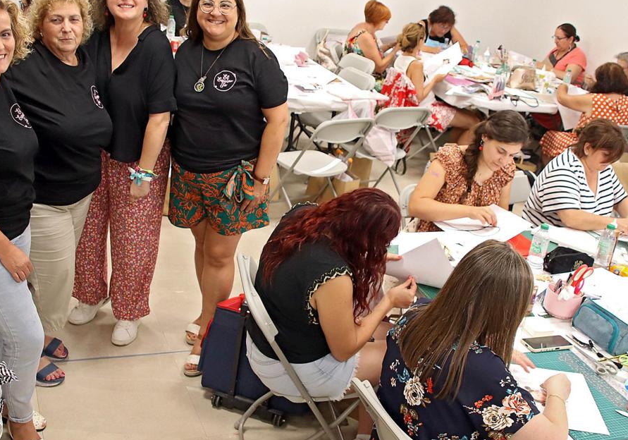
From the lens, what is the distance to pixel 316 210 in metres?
2.42

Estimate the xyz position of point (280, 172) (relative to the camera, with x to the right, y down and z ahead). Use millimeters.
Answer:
(-261, -376, 5659)

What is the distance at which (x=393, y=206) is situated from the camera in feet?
7.46

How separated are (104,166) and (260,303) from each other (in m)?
1.10

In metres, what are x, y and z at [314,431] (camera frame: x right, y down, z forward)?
(0.00, 0.89, 3.01)

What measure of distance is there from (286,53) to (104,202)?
342 centimetres

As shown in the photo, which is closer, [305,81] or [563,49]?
[305,81]

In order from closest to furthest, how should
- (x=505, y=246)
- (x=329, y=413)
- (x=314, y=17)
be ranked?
(x=505, y=246) → (x=329, y=413) → (x=314, y=17)

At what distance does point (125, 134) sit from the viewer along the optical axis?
9.78ft

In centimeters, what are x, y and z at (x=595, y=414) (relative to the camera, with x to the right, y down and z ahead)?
(90, 62, 224)

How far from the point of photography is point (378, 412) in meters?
1.99

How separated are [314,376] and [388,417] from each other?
60 cm

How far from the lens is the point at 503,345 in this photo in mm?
2014

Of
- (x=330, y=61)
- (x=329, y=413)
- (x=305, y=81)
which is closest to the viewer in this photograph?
(x=329, y=413)

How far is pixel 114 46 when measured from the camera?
2920 millimetres

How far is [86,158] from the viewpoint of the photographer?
2.76 meters

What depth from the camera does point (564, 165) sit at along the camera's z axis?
143 inches

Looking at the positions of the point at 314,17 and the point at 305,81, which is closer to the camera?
the point at 305,81

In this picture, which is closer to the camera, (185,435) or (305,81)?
(185,435)

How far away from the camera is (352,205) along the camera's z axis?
2290 millimetres

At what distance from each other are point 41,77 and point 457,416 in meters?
1.81

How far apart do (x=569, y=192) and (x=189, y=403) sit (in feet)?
6.92

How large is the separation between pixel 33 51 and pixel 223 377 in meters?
1.46
